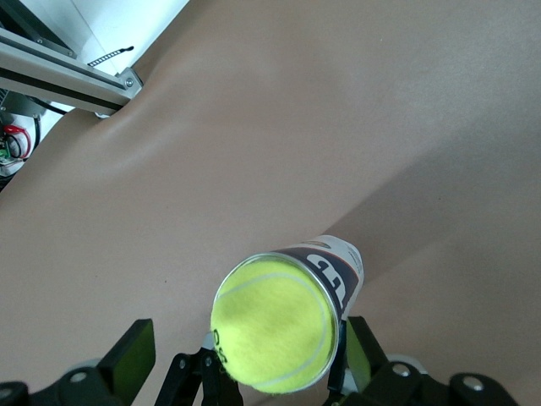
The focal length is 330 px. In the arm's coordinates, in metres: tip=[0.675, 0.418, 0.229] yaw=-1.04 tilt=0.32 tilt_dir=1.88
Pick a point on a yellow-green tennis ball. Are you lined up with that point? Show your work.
Yellow-green tennis ball: at (271, 319)
Spot straight below the gripper: (250, 323)
Offset right in the image: about 0.018 m
Offset up in the image: about 0.013 m
Image right, in the arm's axes = (cos(yaw), sin(yaw)) = (cos(-1.04), sin(-1.04)) = (0.506, -0.862)
Image up, in the arm's axes = (-sin(yaw), cos(yaw)) = (0.862, 0.506)
Move = offset right * image right + offset up * image up = 0.018 * (0.506, -0.862) + 0.013 * (0.862, 0.506) = (0.020, -0.009) m
Goal = tip + move = (0.675, 0.418) + (0.020, -0.009) = (0.695, 0.409) m
Distance to move = sqrt(0.020^2 + (-0.009)^2) = 0.022 m
Lined up (within 0.02 m)? 0.022 >= 0.02, so no
